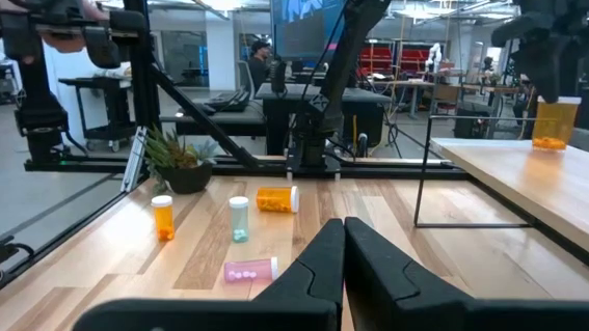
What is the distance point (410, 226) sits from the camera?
56.0cm

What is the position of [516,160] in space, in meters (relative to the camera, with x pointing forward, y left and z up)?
(0.401, -0.276, 0.007)

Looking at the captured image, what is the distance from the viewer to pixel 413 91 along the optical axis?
4.037m

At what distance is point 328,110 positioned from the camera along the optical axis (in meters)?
0.712

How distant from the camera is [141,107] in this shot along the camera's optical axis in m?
0.726

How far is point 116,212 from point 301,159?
38.4 centimetres

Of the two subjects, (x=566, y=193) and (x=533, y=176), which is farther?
(x=533, y=176)

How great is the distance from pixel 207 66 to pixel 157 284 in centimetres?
389.0

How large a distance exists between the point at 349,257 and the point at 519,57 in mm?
459

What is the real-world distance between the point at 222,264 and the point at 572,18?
1.764ft

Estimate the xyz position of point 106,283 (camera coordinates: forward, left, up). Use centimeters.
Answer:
(42.1, 23.2, -14.7)

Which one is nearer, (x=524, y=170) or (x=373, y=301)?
(x=373, y=301)

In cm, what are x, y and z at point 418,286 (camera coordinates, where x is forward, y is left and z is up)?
(6.1, -2.3, -2.3)

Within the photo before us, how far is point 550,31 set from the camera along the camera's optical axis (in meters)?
0.380

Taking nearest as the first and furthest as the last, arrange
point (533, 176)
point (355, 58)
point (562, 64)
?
point (533, 176)
point (562, 64)
point (355, 58)

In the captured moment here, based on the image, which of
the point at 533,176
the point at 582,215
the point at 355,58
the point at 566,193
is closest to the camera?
the point at 582,215

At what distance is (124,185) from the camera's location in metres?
0.691

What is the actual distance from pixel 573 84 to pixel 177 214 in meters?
0.624

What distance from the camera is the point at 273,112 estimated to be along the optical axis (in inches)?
48.11

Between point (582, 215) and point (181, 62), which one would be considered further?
point (181, 62)

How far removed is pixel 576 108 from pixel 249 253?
1.544 ft

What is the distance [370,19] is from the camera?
0.612 meters

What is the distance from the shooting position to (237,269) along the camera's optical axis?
42.9cm
